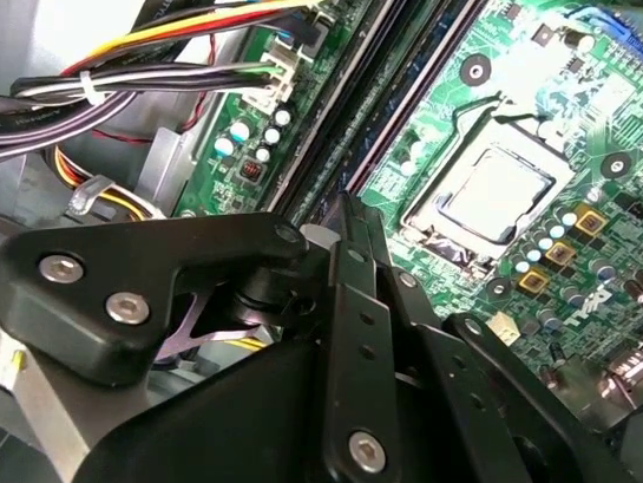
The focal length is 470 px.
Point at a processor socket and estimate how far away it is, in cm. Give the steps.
Position in the image: (498, 180)
Edge pixels: (460, 246), (530, 117)
Apparent span = sqrt((530 - 460)^2 + (246 - 117)^2) = 147 px
True span ≈ 6.1 cm
Depth = focal length * true span / apparent span = 470 * 6.1 / 147 = 19.5 cm
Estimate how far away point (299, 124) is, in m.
0.187
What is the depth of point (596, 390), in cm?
23.4
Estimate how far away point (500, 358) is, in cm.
11.0
